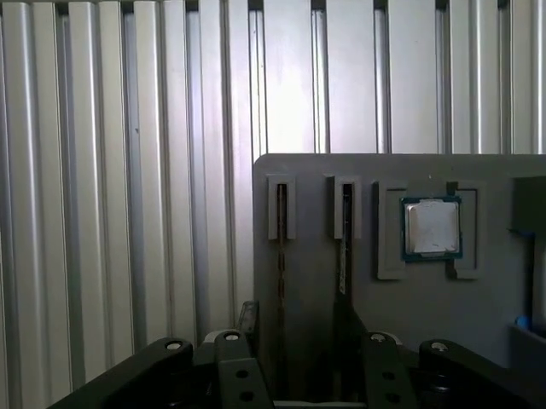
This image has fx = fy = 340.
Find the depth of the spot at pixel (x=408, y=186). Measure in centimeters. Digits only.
20
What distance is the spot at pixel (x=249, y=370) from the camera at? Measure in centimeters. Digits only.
9
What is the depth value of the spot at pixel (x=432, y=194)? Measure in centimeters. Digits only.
20
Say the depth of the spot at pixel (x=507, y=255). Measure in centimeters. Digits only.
21
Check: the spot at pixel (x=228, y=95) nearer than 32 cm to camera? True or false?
True
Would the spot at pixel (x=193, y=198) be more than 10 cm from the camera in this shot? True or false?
True
